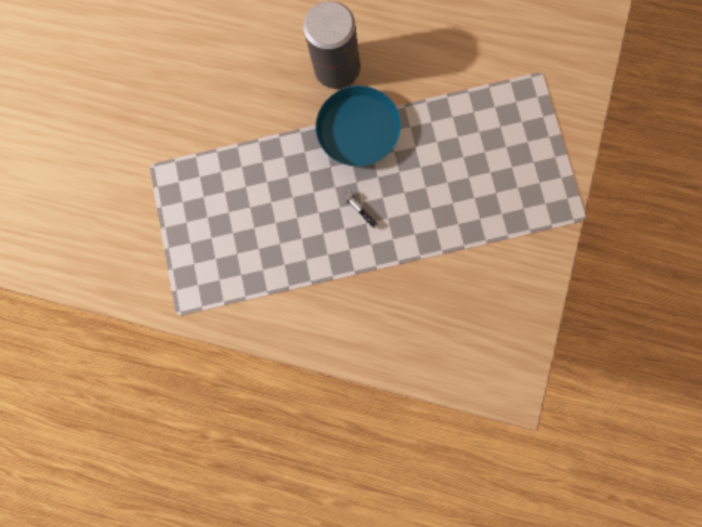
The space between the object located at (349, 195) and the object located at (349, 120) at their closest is 3.3 cm.
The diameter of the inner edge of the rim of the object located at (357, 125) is 11.4 cm.
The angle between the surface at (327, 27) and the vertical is 90°.
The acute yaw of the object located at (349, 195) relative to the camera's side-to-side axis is 48°.
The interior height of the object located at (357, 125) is 1.7 cm.
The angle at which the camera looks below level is 77°.
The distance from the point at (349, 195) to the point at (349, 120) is 11.2 cm.
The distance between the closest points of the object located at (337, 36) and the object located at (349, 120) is 0.9 cm.
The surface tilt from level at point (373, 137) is 0°.
